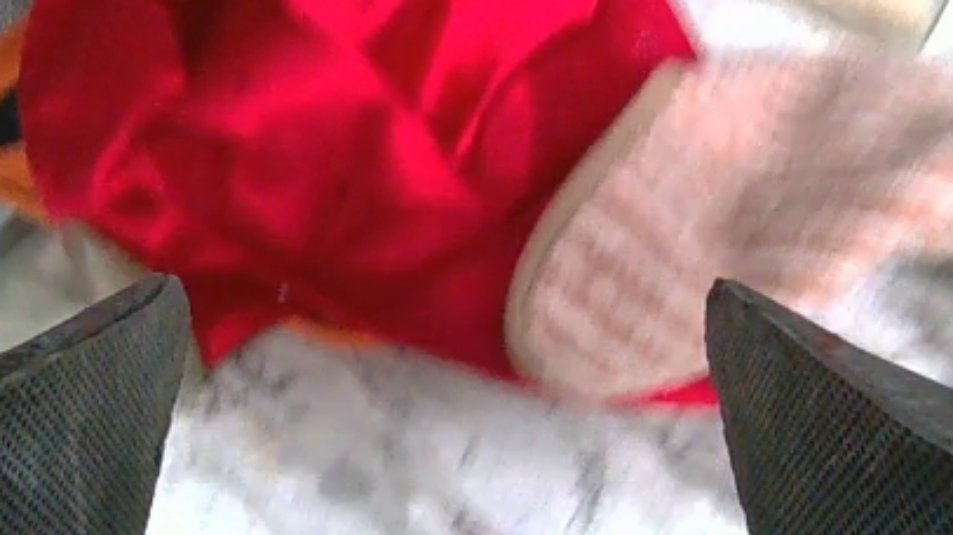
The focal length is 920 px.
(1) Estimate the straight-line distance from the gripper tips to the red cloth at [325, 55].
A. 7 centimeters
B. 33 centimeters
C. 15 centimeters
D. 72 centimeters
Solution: C
